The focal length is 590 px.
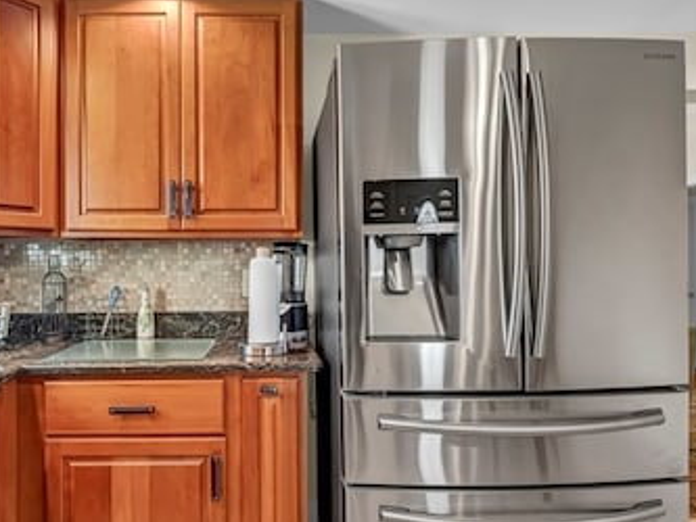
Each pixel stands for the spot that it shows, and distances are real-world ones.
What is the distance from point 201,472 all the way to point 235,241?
39.0 inches

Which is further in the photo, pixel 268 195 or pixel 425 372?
pixel 268 195

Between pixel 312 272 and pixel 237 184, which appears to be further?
pixel 312 272

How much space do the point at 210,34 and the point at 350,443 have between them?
1.49 m

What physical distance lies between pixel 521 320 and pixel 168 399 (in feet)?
3.47

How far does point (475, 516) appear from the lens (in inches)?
63.0

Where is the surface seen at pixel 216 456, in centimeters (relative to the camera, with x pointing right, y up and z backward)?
(-42, -61, -180)

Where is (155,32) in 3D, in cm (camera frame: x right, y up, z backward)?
(-70, 82, -210)

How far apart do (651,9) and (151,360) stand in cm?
227

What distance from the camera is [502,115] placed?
1631 mm

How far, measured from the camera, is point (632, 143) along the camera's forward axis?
1683mm

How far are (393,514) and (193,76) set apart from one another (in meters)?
1.59

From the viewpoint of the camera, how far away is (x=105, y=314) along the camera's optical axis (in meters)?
2.38

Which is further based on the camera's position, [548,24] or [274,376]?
[548,24]

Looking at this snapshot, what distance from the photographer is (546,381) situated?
1.64m

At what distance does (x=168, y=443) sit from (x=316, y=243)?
40.2 inches

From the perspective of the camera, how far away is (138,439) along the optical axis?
1.77 m

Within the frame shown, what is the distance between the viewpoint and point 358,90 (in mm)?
1616

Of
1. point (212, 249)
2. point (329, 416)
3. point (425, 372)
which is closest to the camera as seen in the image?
point (425, 372)

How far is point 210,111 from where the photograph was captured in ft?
6.92

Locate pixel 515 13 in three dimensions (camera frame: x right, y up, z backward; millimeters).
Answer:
(633, 962, -2443)

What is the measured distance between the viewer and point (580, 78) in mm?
1660

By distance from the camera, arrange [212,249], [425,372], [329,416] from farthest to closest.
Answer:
[212,249] → [329,416] → [425,372]
